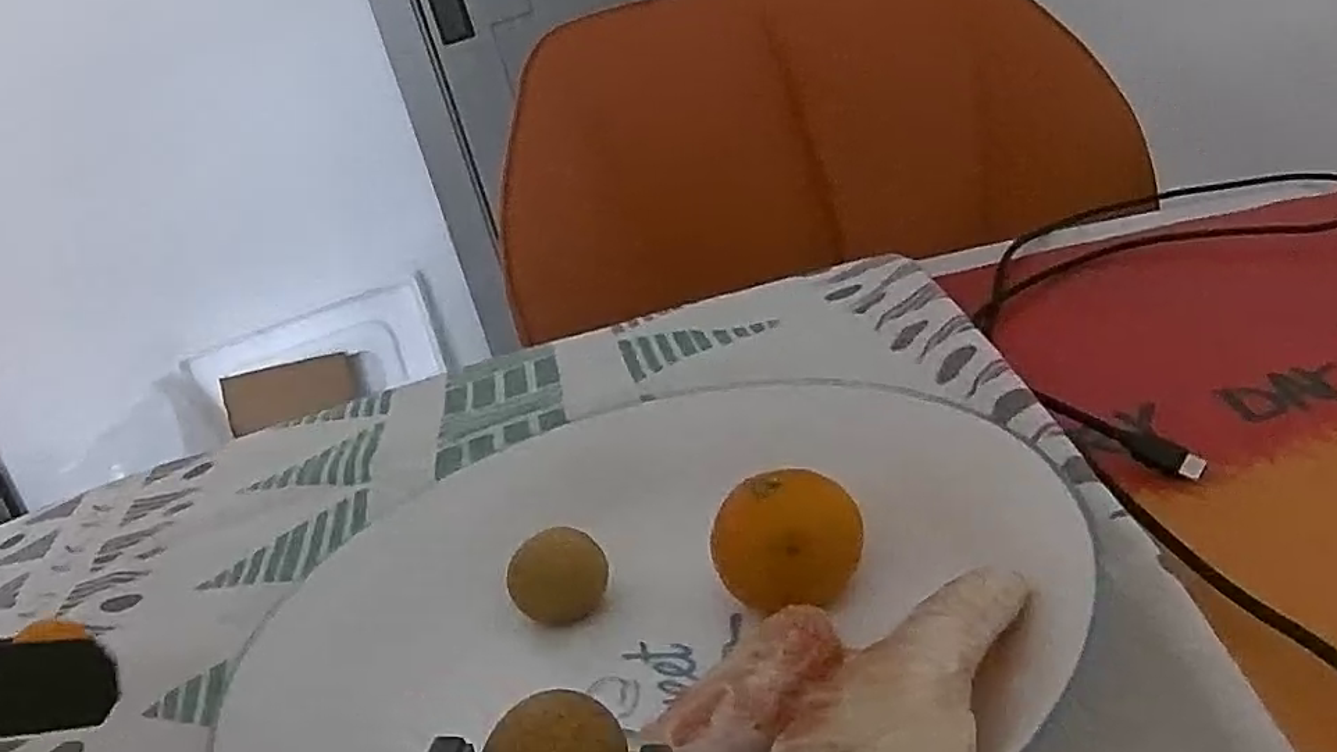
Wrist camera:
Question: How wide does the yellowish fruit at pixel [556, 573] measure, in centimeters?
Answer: 2.7

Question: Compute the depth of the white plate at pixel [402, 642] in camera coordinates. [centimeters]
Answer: 27.7

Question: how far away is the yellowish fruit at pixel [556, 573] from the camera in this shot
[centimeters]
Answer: 27.6

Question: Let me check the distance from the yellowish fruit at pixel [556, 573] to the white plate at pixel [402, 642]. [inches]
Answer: 1.8

